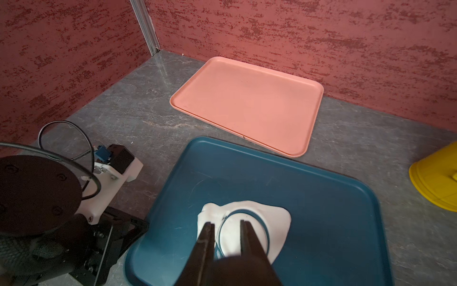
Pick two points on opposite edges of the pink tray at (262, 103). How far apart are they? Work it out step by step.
Actual size ≈ 38.4 cm
Opposite edges: (183, 84), (314, 122)
Size in the image = √((314 − 183)² + (122 − 84)²) = 136 px
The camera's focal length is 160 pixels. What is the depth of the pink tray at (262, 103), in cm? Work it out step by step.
Depth = focal length × actual size ÷ size in the image = 160 × 38.4 ÷ 136 = 45.2 cm
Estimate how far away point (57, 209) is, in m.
0.12
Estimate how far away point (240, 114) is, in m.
0.43
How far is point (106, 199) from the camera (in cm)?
20.1
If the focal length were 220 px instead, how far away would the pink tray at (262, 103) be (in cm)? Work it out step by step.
Depth = focal length × actual size ÷ size in the image = 220 × 38.4 ÷ 136 = 62.1 cm
